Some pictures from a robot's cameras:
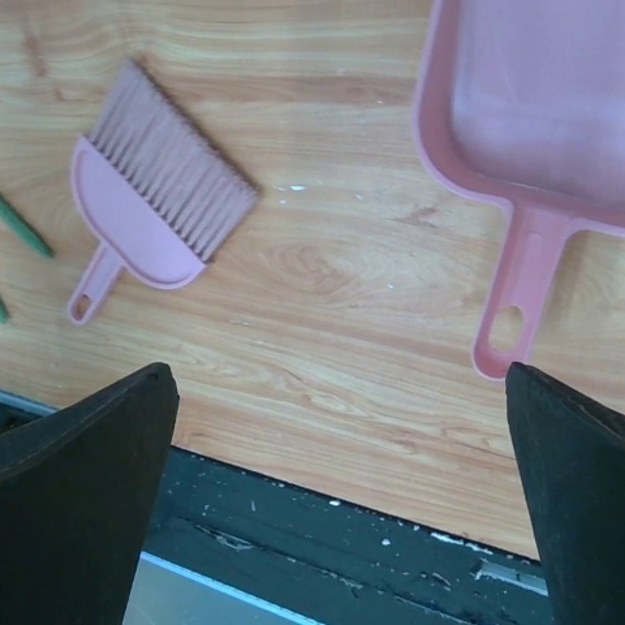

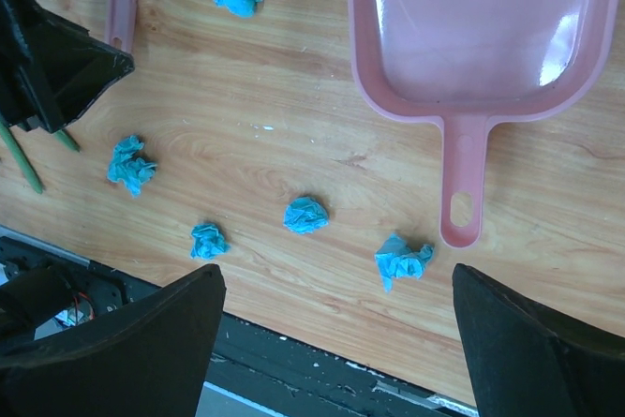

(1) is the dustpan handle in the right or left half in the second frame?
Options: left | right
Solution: right
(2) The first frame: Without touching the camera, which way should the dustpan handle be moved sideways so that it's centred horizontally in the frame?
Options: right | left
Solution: left
